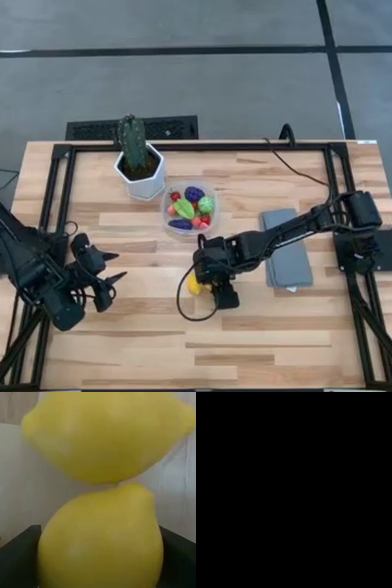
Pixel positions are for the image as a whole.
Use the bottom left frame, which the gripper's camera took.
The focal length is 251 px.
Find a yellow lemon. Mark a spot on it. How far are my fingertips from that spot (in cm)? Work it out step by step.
Where the fingertips would meet: pixel (93, 533), depth ≈ 10.9 cm
Yellow lemon: pixel (99, 552), depth ≈ 7.3 cm
Forward = object depth − fingertip depth = 7.3 − 10.9 = -3.6 cm
Right of the fingertips ≈ -0.2 cm
Down from the fingertips ≈ 0.0 cm
Total distance = √(forward² + right² + down²) = √((-3.6)² + (-0.2)² + 0.0²) = 3.6 cm
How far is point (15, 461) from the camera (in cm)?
12.0
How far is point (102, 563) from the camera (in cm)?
7.3
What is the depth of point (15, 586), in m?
0.070
